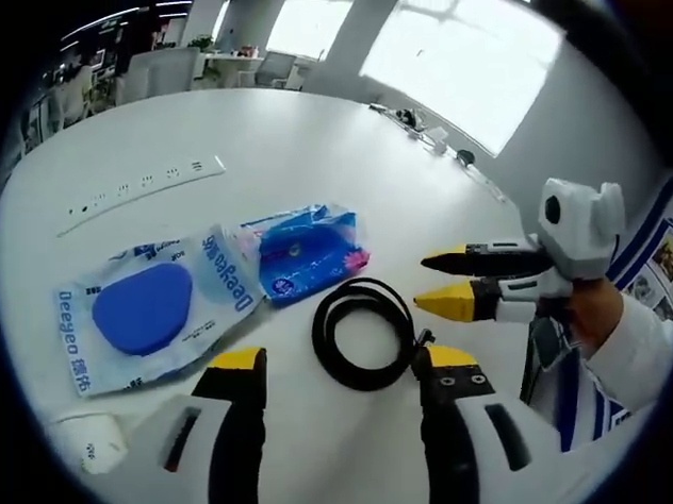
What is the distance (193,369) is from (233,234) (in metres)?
0.134

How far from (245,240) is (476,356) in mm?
317

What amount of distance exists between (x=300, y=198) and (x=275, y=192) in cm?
3.8

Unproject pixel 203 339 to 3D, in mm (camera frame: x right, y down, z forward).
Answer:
(-101, 67, 140)

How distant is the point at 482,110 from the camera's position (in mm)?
1392

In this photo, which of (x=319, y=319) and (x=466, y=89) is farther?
(x=466, y=89)

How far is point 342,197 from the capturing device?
1.159 feet

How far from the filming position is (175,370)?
0.384 feet

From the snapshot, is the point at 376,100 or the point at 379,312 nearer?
the point at 379,312

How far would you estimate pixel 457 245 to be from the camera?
1.314 feet

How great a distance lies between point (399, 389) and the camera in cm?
18.1

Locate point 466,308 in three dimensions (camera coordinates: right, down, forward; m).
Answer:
(0.091, 0.040, 0.135)

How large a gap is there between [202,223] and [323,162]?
26.8cm

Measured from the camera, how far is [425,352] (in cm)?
9.7

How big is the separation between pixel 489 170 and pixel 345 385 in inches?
83.66

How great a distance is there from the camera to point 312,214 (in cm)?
28.8

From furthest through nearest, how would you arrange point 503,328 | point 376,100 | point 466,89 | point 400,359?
1. point 376,100
2. point 466,89
3. point 503,328
4. point 400,359

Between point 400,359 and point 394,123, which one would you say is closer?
point 400,359

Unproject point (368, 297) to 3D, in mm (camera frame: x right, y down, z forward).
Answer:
(35, 49, 239)

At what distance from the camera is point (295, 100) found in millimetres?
702

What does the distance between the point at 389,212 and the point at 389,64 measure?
2.422m

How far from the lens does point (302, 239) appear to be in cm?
23.0

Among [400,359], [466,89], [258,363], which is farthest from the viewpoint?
[466,89]
